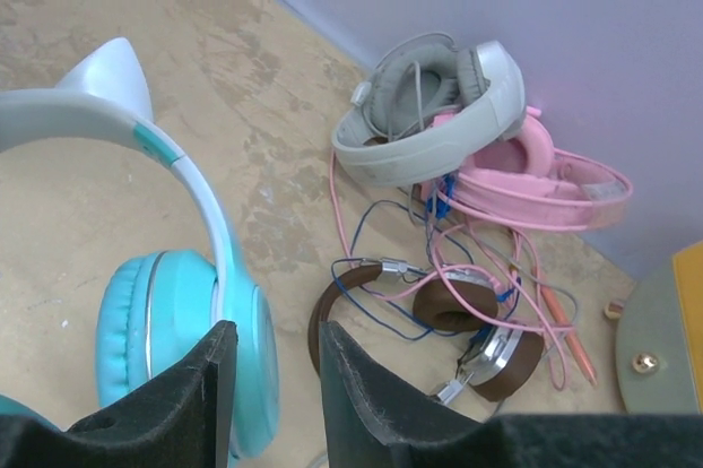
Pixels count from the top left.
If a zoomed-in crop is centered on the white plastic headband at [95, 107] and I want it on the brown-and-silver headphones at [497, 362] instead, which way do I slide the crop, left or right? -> right
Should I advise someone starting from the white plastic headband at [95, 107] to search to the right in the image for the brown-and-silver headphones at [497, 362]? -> yes
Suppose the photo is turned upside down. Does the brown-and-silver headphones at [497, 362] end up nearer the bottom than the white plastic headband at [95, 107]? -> no
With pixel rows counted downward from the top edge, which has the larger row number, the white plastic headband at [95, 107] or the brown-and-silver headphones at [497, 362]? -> the brown-and-silver headphones
